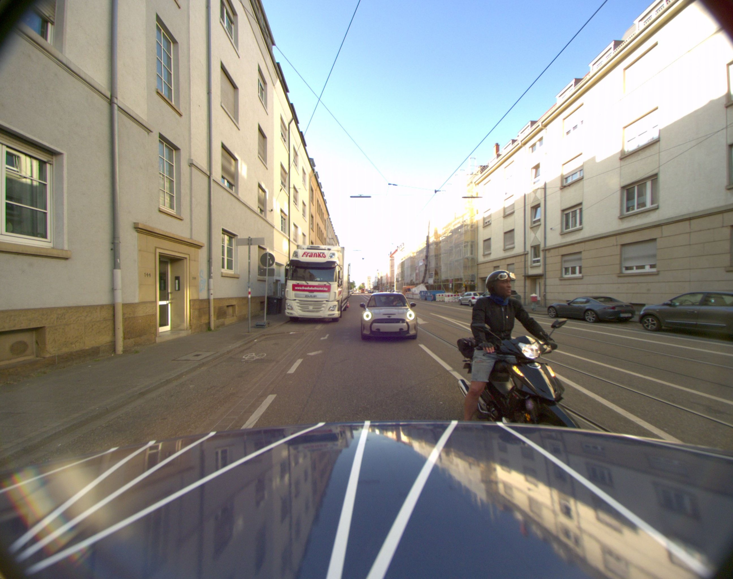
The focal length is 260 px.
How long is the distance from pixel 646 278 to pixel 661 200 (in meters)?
3.76

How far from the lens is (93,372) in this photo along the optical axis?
16.0ft

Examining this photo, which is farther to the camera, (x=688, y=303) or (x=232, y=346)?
(x=688, y=303)

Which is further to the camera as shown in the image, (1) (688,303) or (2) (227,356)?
(1) (688,303)

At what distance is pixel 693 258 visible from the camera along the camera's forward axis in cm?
1126

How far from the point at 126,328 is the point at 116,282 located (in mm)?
1072

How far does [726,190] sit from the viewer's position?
10.2m

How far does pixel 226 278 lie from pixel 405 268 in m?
59.0

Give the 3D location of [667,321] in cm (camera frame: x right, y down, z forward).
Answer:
(1059, 104, 909)

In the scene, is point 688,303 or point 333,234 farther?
point 333,234

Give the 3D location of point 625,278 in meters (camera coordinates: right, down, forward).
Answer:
(14.10, -0.74, 14.09)

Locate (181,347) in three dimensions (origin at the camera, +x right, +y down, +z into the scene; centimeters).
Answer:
(-505, 149, 696)

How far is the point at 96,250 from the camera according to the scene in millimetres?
5204

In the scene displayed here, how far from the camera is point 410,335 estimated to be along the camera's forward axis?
7228 millimetres

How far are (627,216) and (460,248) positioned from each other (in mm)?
18116

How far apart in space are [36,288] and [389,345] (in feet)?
23.3

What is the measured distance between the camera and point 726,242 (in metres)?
10.3

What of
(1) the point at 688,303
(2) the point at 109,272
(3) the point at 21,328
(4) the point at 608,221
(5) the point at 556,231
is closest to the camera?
(3) the point at 21,328

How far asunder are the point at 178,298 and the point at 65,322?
3.22m

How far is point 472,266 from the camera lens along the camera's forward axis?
30891 millimetres

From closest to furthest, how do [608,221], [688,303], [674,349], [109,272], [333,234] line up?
[109,272] → [674,349] → [688,303] → [608,221] → [333,234]

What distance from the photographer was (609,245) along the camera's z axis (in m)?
15.0

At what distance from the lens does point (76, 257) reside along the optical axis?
4830mm
